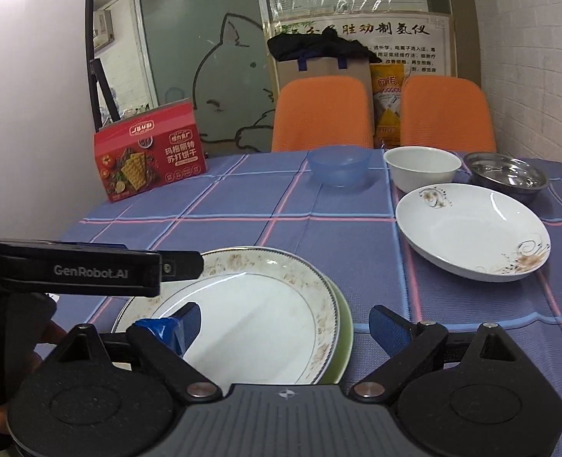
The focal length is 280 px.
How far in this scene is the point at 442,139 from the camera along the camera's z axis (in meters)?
0.84

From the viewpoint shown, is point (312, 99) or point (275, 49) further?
point (275, 49)

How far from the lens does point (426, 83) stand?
82.1cm

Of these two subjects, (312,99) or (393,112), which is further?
(393,112)

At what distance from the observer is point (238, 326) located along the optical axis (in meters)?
0.21

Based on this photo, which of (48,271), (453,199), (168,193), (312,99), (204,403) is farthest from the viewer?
(312,99)

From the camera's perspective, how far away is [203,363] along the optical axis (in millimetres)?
189

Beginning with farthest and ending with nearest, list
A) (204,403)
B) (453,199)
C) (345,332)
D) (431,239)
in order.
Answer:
(453,199) > (431,239) > (345,332) > (204,403)

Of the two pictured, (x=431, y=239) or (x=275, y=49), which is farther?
(x=275, y=49)

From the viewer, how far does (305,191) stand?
1.386 feet

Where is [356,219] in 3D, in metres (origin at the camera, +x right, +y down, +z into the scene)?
(0.090, -0.011, 0.336)

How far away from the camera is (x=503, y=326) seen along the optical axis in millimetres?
166

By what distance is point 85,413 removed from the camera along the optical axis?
0.126 ft

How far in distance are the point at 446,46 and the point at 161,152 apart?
53.26 inches

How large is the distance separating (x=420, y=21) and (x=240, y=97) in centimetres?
105.2

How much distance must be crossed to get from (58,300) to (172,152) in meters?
0.36

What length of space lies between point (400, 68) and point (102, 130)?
127.2 centimetres

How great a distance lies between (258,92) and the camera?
4.784ft

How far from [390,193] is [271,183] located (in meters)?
0.19

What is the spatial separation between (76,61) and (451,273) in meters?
0.92

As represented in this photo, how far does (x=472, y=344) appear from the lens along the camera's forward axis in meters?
0.07

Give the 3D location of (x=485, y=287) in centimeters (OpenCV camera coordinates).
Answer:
(18.2, 5.2, 20.4)

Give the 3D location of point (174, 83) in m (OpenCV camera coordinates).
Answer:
(-0.662, -0.903, 1.536)
